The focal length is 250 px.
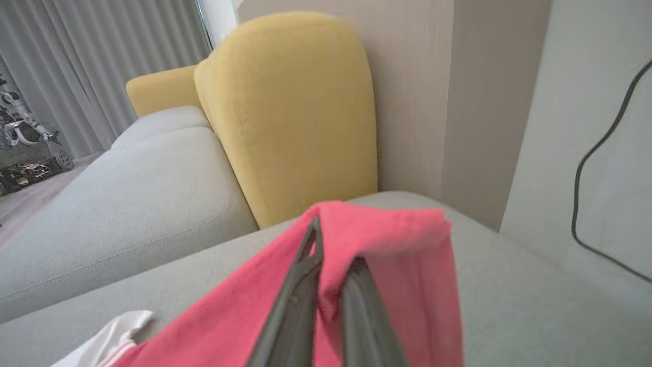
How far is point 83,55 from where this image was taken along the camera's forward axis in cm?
251.8

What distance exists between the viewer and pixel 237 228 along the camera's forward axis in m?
0.57

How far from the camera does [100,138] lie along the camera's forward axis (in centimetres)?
287.5

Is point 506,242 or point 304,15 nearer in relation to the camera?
point 506,242

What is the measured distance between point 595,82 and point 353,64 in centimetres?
41.5

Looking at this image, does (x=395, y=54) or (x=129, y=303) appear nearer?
(x=129, y=303)

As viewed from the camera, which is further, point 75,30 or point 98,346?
point 75,30

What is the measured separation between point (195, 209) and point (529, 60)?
726mm

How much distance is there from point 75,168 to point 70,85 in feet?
3.12

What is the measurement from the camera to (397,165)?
572 millimetres

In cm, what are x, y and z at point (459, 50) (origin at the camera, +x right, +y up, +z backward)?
(19.9, 23.0, -36.7)

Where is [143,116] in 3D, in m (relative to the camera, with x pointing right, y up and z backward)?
(-1.605, 0.766, -2.161)

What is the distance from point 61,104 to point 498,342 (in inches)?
159.11

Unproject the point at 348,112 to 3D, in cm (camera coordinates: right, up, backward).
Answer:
(4.3, 18.1, -49.3)

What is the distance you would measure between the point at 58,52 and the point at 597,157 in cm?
409.4

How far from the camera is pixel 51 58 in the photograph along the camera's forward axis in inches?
94.70

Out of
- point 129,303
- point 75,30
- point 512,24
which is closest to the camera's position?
point 129,303

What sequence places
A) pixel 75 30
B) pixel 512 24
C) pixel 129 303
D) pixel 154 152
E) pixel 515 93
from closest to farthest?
pixel 129 303, pixel 512 24, pixel 515 93, pixel 154 152, pixel 75 30

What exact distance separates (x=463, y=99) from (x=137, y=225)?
2.184ft

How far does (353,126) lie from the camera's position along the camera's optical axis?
51.2 cm

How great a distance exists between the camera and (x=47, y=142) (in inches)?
91.91

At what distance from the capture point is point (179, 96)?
231.3 centimetres

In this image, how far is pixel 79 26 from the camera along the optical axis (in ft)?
7.90
